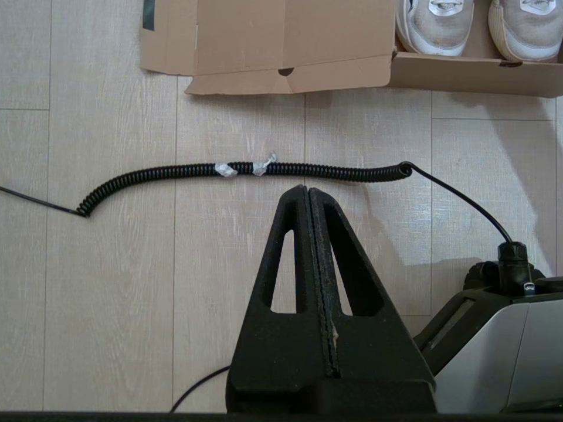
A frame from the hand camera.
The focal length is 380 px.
Q: Please report the distance between the lens and the box at 484,73. Measure in centimetres. Number only.
A: 53.6
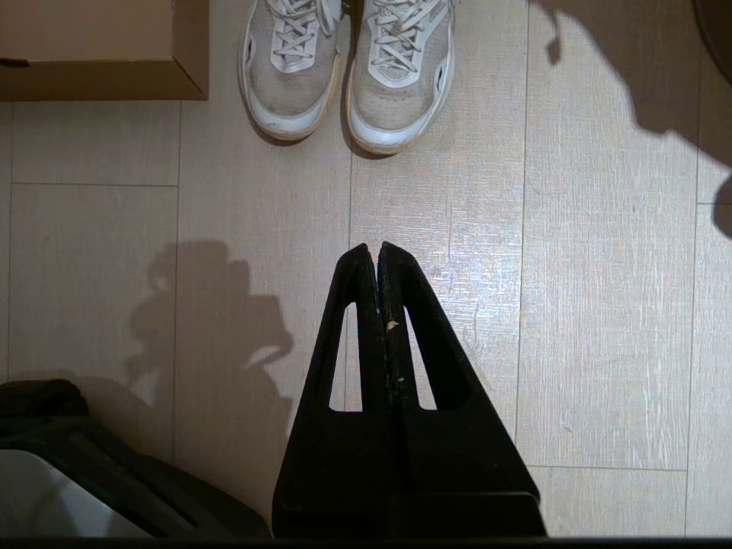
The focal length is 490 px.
Q: Please report the distance between the lens and the shoes at 395,97. Measure in centimetres. Number only.
A: 52.6
